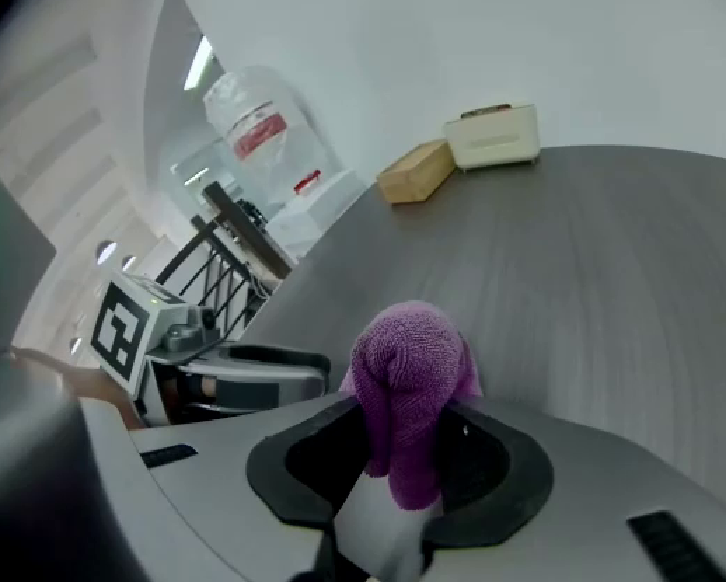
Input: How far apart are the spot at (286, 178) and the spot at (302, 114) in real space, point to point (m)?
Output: approximately 0.230 m
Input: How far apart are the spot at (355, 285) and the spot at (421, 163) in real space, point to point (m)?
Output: approximately 0.298 m
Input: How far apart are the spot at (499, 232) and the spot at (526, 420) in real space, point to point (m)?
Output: approximately 0.277 m
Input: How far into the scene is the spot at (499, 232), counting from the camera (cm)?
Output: approximately 25.7 cm
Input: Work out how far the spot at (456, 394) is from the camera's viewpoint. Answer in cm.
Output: approximately 8.8 cm
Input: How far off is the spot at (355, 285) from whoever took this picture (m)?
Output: approximately 0.353 m
